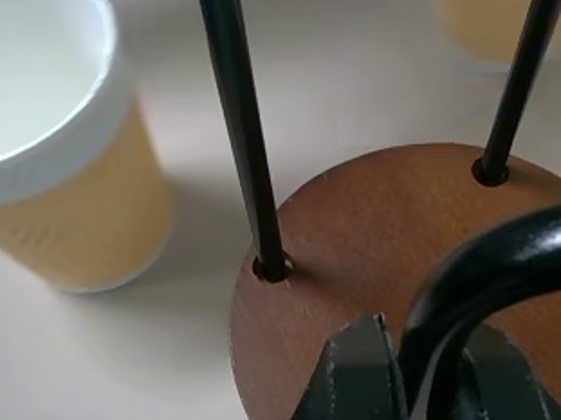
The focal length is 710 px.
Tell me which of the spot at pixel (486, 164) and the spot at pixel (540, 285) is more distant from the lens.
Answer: spot at pixel (486, 164)
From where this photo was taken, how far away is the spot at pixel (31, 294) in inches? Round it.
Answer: 10
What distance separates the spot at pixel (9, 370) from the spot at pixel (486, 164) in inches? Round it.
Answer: 7
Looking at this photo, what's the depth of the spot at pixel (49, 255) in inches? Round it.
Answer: 9
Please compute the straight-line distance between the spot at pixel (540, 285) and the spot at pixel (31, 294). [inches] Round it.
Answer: 9
